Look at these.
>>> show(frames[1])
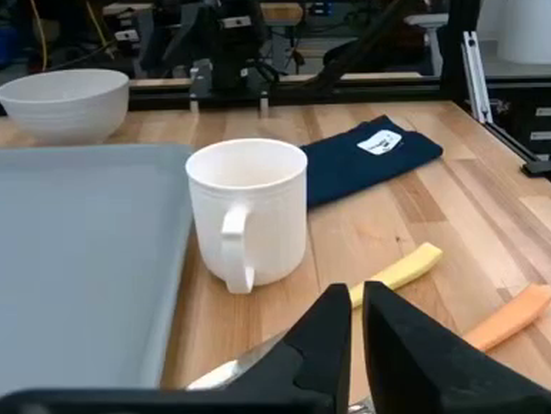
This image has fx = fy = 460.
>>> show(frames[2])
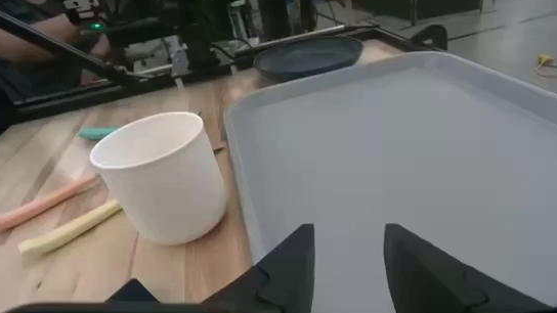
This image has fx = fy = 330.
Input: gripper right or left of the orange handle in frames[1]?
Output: Left
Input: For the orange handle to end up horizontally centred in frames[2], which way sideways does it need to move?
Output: Right
